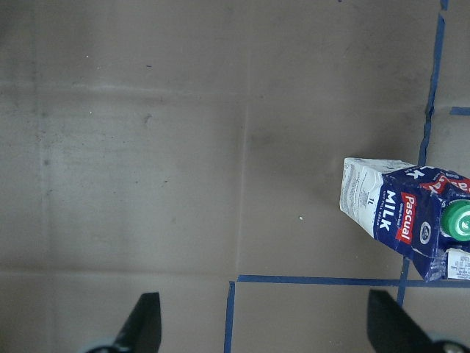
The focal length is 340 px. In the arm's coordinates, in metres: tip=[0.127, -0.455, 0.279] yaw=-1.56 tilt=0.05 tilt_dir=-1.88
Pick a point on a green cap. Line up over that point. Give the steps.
Green cap: pixel (456, 216)
Spot straight below the gripper: (238, 196)
Gap right in the image ≈ 0.159 m
Gap up in the image ≈ 0.012 m (as if seen from straight overhead; perspective puts the point's pixel below the landing spot)
Image right, in the arm's axes = (cos(yaw), sin(yaw)) = (cos(-1.56), sin(-1.56)) = (0.011, -1.000)
Image up, in the arm's axes = (-sin(yaw), cos(yaw)) = (1.000, 0.011)
Move = gap right · image right + gap up · image up = 0.159 · (0.011, -1.000) + 0.012 · (1.000, 0.011) = (0.014, -0.159) m
New position = tip + move = (0.127, -0.455) + (0.014, -0.159) = (0.141, -0.614) m
Distance to move = √(0.014² + (-0.159)²) = 0.160 m
Lined up already (within 0.02 m)? 0.160 ≥ 0.02, so no
